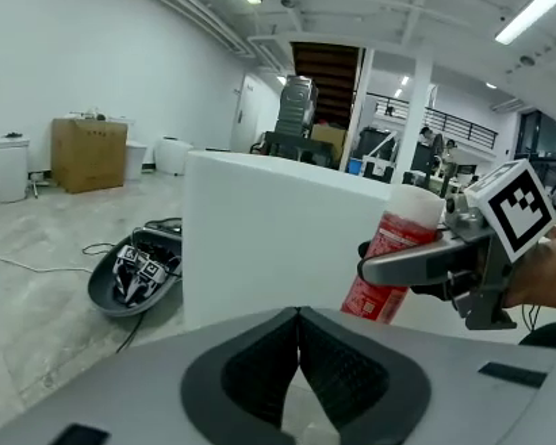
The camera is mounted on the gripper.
Between point (233, 213) and point (369, 133), the one lying at greater depth is point (369, 133).
Between point (168, 328) and point (152, 148), the one lying at greater depth is point (152, 148).
Point (152, 148) lies at a distance from point (168, 328) of about 3.14 m.
